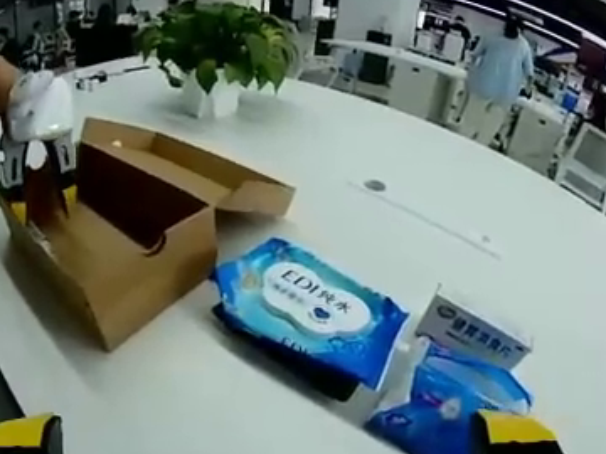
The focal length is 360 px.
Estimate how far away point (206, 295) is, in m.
0.374
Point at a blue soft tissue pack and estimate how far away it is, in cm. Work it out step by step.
Location: (280, 291)
Opposite edges: (220, 265), (392, 343)
Size in the image = sqrt((392 - 220)^2 + (343 - 265)^2) = 189 px
Physical size ≈ 17.2 cm
Distance = focal length * physical size / size in the image = 360 * 17.2 / 189 = 32.8 cm
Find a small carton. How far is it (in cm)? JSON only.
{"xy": [140, 174], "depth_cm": 39.9}
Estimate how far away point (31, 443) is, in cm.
7.6
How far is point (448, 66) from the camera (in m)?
2.855
